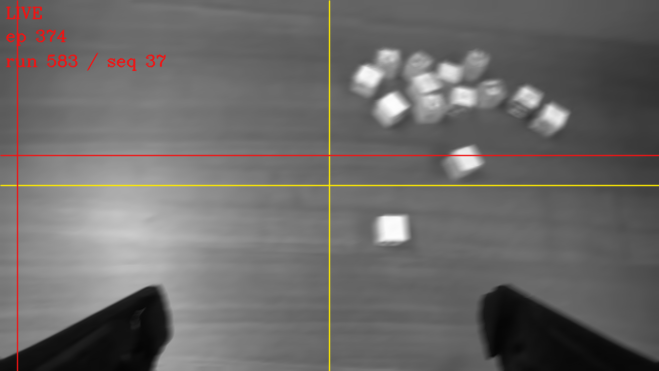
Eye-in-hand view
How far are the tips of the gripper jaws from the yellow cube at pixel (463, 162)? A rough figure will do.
The yellow cube at pixel (463, 162) is located 39 cm from the end effector's fingertips.
